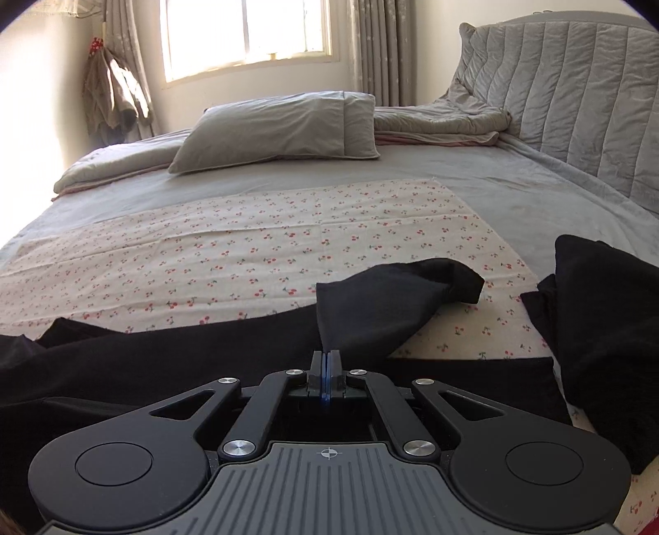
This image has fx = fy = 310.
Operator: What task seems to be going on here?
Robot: Folding or sorting dark clothes
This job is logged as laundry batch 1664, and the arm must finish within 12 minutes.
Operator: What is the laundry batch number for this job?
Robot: 1664
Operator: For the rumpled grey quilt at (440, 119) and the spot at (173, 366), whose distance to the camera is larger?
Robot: the rumpled grey quilt
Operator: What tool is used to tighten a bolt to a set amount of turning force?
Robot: A torque wrench
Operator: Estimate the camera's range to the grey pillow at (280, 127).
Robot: 81.0cm
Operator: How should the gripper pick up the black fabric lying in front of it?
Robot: Pinch it gently by an edge and lift slowly so it doesn't drag the cloth beneath.
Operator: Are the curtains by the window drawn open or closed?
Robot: Drawn open
